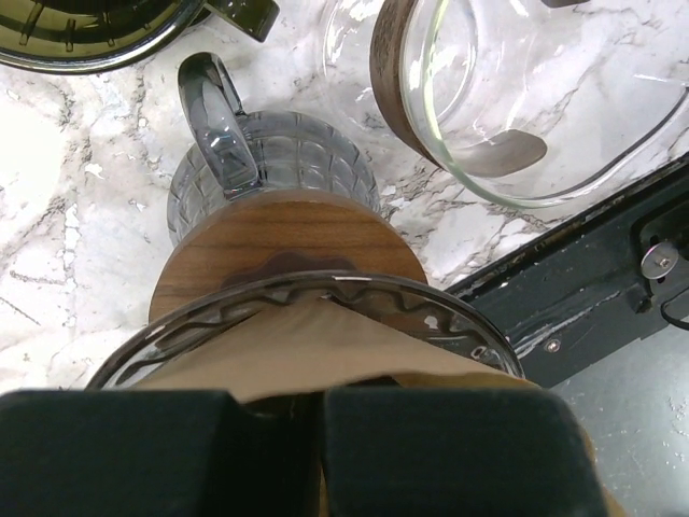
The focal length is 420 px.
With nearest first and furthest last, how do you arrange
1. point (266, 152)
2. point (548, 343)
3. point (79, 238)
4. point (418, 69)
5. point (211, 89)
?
point (418, 69)
point (211, 89)
point (266, 152)
point (79, 238)
point (548, 343)

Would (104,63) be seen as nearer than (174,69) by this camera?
Yes

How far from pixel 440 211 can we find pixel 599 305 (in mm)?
161

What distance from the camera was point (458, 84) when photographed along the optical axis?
0.229 meters

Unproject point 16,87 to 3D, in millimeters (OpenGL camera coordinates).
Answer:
(-152, 80, -191)

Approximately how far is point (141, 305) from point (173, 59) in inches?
5.46

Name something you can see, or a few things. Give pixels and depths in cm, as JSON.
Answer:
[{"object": "wooden collar", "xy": [284, 232], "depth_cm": 13.3}]

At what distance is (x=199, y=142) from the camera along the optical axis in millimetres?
140

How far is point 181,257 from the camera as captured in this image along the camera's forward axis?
0.418ft

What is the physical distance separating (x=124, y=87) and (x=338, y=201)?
137 millimetres

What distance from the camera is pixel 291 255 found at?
0.136m

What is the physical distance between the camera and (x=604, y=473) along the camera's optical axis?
430 mm

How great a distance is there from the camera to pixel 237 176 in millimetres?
144

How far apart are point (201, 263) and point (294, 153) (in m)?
0.071

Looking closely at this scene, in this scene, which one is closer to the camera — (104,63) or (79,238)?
(104,63)

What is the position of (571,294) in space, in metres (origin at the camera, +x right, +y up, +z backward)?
(0.166, -0.023, -0.313)

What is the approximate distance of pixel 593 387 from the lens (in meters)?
0.364

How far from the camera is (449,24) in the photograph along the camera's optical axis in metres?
0.214
